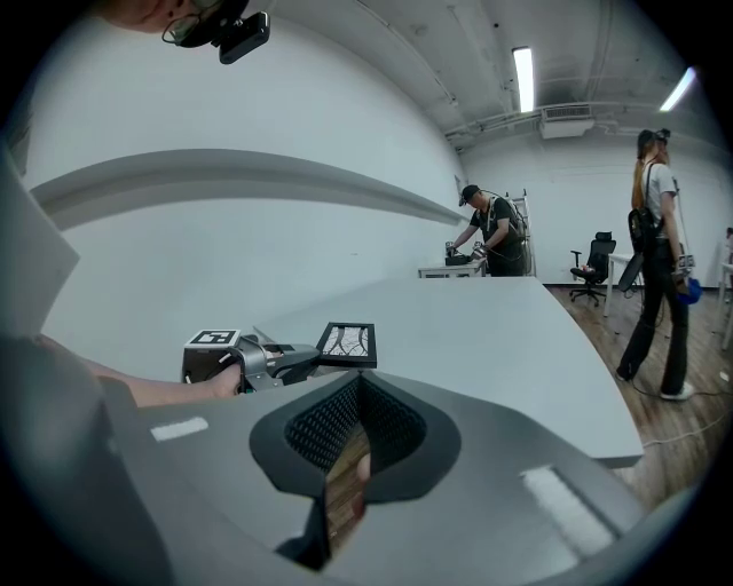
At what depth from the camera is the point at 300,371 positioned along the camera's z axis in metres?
0.232

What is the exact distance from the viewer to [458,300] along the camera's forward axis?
1.855 ft

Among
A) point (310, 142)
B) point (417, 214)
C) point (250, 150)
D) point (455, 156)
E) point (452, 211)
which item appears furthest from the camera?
point (455, 156)

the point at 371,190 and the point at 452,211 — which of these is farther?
the point at 452,211

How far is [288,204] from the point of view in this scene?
79.1 cm

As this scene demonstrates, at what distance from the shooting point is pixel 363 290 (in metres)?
1.008

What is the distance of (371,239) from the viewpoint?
122.0cm

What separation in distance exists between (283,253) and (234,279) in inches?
10.19

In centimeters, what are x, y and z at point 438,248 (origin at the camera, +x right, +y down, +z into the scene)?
(92.0, -50.3, 207.1)

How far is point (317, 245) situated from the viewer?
3.024 ft

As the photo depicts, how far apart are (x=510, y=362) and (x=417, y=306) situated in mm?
374

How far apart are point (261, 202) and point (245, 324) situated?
569 millimetres

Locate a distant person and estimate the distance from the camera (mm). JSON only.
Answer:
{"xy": [491, 235], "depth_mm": 1301}

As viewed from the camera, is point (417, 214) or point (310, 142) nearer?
point (310, 142)

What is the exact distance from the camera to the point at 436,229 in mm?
2073

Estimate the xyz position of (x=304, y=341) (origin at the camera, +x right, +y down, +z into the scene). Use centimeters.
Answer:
(-16.1, 14.0, 43.1)

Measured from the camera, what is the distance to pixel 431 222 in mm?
1945

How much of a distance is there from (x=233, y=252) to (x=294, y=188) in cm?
46.3
